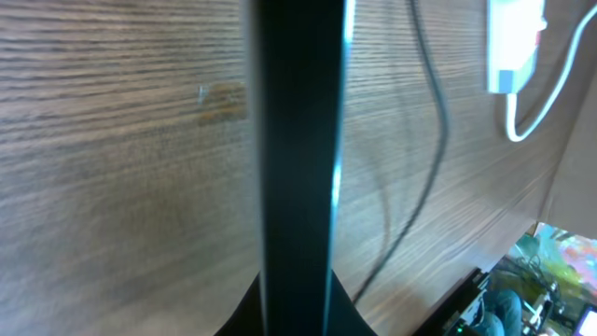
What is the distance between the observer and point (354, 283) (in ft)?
0.859

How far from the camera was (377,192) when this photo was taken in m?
0.239

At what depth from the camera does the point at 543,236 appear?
1.897m

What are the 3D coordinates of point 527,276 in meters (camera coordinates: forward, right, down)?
(2.020, 1.543, 0.728)

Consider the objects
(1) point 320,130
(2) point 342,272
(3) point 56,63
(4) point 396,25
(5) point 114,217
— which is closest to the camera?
(1) point 320,130

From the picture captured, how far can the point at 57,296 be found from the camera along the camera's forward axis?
0.116 meters

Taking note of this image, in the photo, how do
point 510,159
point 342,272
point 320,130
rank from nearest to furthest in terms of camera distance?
point 320,130 < point 342,272 < point 510,159

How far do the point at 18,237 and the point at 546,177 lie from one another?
33.36 inches

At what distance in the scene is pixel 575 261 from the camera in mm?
1814

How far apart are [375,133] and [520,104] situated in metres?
0.304

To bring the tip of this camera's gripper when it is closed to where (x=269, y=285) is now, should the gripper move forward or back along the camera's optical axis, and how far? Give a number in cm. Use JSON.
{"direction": "back", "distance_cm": 3.9}

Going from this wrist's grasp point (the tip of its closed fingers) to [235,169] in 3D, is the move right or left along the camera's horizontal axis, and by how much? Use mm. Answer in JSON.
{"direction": "left", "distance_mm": 31}

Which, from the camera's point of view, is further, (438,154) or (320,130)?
(438,154)

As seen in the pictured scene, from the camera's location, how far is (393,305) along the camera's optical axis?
0.336m

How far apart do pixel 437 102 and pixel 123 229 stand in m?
0.244

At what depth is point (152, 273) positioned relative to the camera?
139 mm

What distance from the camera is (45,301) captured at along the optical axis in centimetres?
11.4

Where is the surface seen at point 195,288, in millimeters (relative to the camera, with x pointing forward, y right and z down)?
(157, -54, 62)

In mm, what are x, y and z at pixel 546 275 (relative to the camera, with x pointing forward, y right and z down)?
(1944, 1607, 694)

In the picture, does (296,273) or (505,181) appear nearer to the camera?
(296,273)

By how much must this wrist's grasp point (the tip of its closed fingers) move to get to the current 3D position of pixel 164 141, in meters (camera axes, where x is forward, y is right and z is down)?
(0.029, -0.054, -0.045)

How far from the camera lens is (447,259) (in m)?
0.408

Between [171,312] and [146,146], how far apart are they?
8.8 cm

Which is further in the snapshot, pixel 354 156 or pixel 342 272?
pixel 342 272

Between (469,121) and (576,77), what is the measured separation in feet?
1.384

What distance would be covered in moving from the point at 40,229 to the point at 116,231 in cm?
2.4

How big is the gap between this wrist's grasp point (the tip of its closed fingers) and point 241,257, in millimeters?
83
